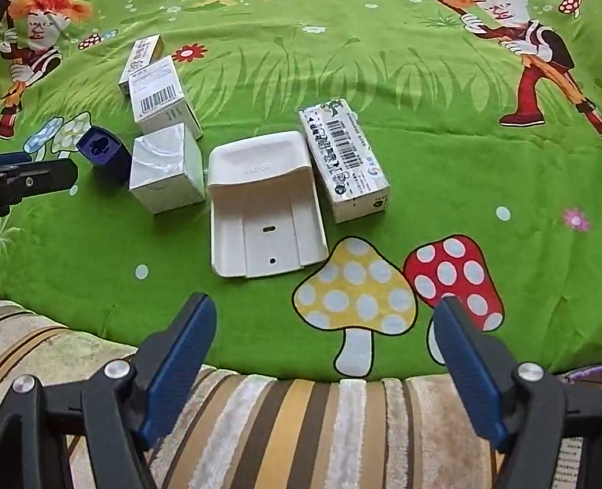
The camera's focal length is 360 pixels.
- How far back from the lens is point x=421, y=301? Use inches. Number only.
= 7.2
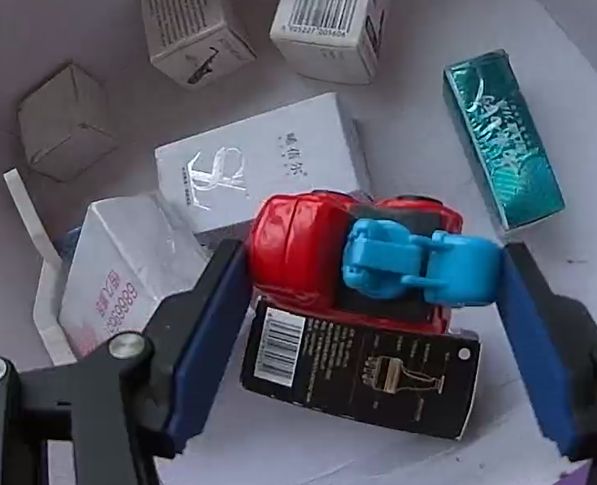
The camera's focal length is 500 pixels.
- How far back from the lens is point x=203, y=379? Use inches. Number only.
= 3.5
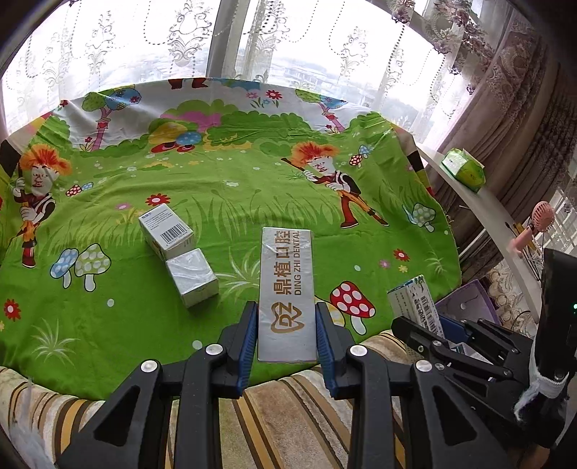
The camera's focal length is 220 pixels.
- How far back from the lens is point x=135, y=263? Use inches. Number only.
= 8.7
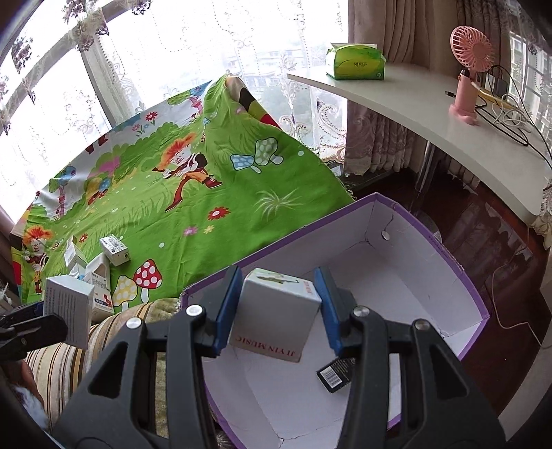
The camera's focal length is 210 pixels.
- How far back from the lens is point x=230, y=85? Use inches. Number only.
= 15.4
